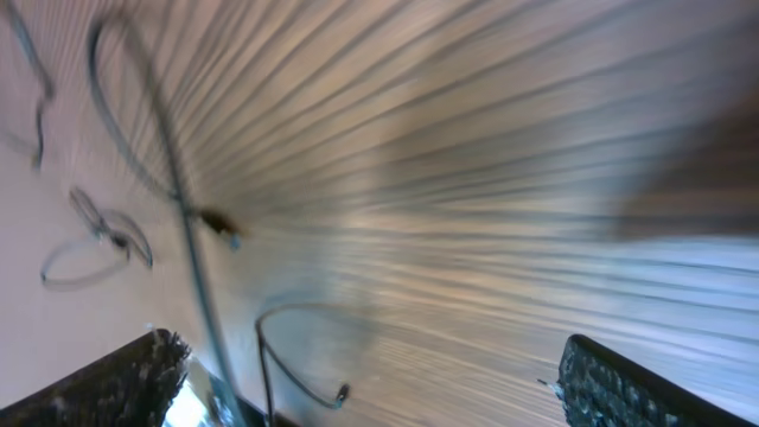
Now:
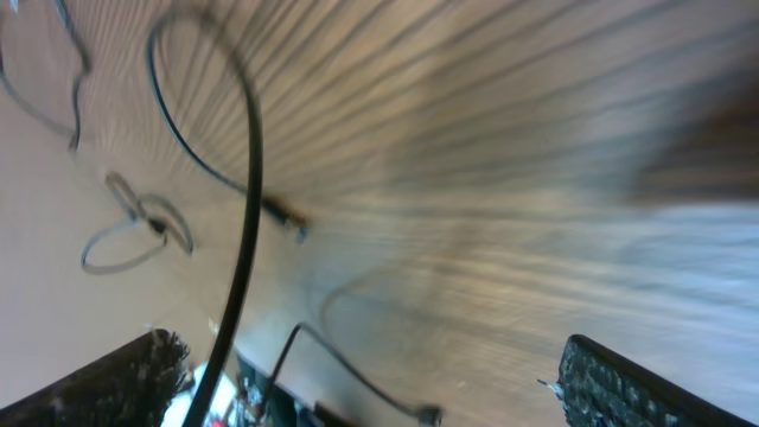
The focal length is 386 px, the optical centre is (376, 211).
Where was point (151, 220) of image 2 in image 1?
[113, 235]
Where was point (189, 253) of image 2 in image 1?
[149, 267]
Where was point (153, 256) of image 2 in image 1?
[115, 272]
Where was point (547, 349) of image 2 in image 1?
[425, 336]
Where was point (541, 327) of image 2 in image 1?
[418, 317]
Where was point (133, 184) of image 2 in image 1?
[96, 200]
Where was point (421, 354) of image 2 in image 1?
[345, 350]
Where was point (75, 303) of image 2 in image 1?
[31, 319]
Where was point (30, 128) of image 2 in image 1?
out of view
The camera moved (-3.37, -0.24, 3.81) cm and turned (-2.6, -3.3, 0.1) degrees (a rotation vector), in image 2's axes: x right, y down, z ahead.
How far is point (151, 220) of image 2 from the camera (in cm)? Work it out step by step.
Match in image 1: (113, 235)
Lens distortion: small
Corrected for the turn = (113, 235) rotated by (2.6, 3.3, -0.1) degrees = (145, 217)
Disparity in x = 145 - 151 = -6 px, too small to triangulate
Depth ~ 61.2 cm
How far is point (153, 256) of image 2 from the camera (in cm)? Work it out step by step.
Match in image 1: (115, 272)
Lens distortion: small
Corrected for the turn = (115, 272) rotated by (2.6, 3.3, -0.1) degrees = (148, 253)
Disparity in x = 148 - 153 = -5 px, too small to triangulate
Depth ~ 82.2 cm
